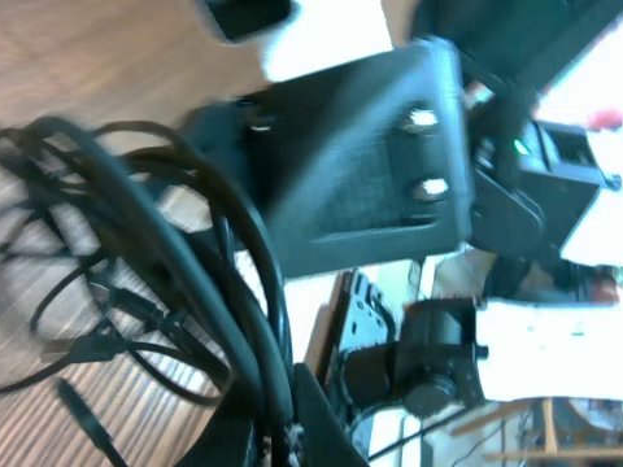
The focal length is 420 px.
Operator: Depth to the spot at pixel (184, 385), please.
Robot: It's about 12.9 in away.
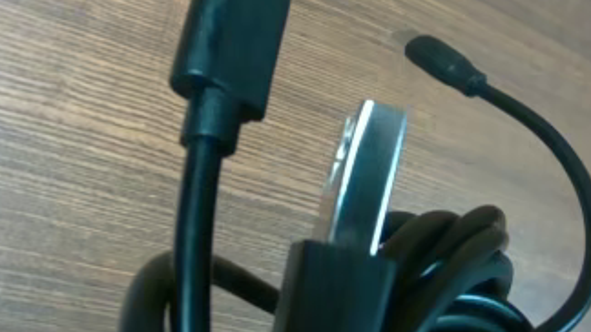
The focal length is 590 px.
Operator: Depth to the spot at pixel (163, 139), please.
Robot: It's about 10.5 in away.
